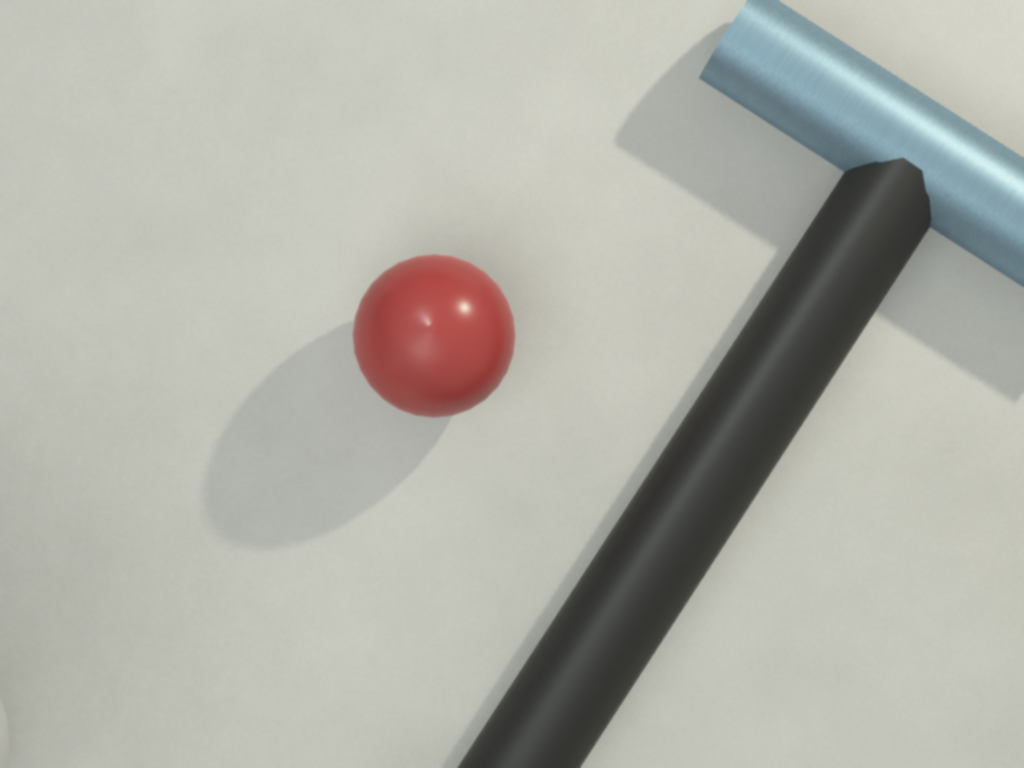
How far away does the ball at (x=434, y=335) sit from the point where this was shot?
Around 26.8 in.
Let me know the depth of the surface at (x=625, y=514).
Approximately 27.6 in.
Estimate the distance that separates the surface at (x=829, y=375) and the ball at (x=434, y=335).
approx 3.8 in
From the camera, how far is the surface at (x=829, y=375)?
27.6 in or so.
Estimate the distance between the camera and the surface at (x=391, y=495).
It's roughly 28.2 in from the lens.
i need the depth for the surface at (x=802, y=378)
27.4 in from the camera.
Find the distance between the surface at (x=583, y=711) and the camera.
Close to 27.1 in.
